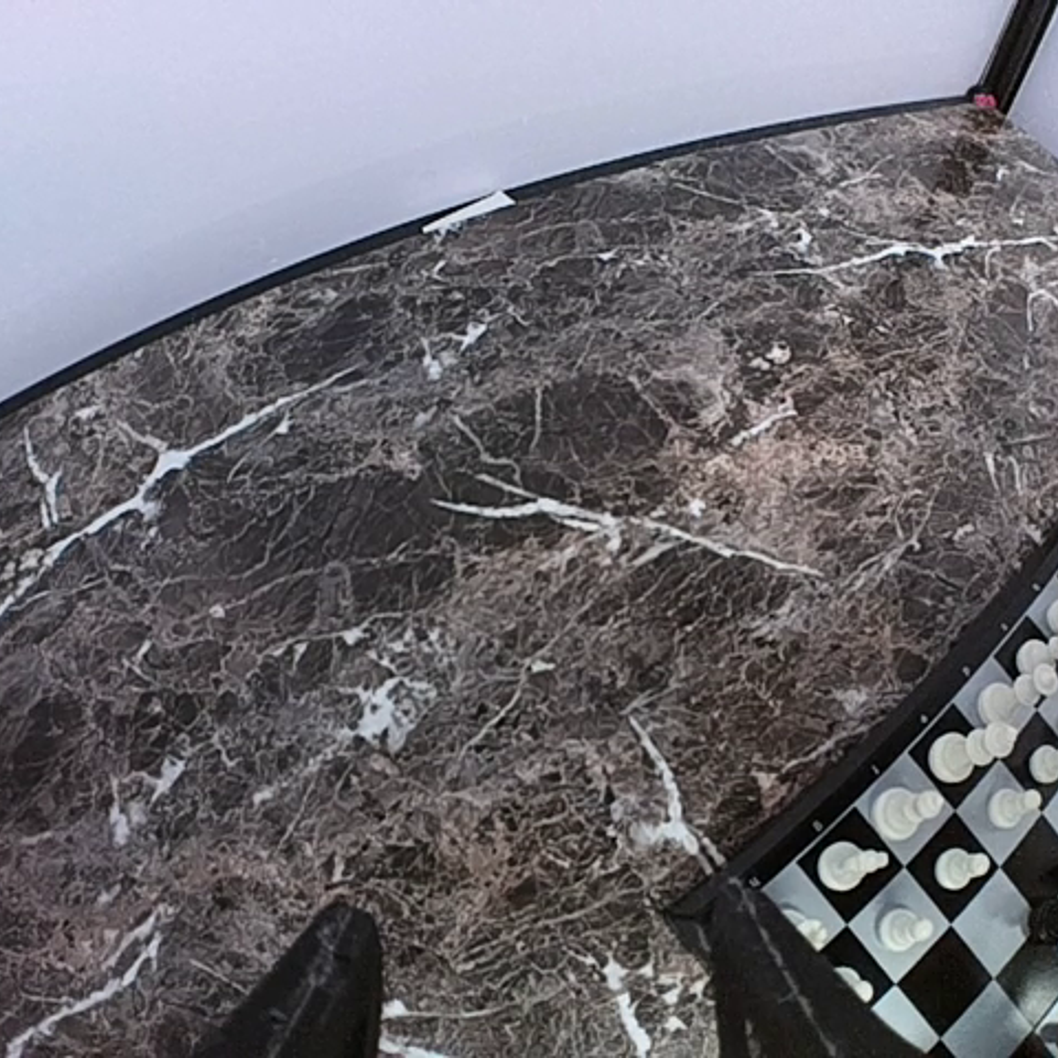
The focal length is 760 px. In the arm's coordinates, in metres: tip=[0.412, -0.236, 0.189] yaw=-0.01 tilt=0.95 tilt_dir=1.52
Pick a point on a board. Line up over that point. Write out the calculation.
Board: pixel (977, 990)
Going straight down, the gripper lands at: (519, 931)
Error right in the picture ~ 0.171 m
Error up in the picture ~ -0.043 m
Picture right, in the arm's axes = (cos(yaw), sin(yaw)) = (cos(-0.01), sin(-0.01)) = (1.000, -0.010)
Picture up, in the arm's axes = (-sin(yaw), cos(yaw)) = (0.010, 1.000)
Move = error right * picture right + error up * picture up = 0.171 * (1.000, -0.010) + (-0.043) * (0.010, 1.000) = (0.171, -0.045) m
Target = tip + move = (0.412, -0.236) + (0.171, -0.045) = (0.583, -0.281) m
Distance to move = sqrt(0.171**2 + (-0.045)**2) = 0.177 m
Already lined up (within 0.02 m)? 0.177 >= 0.02, so no
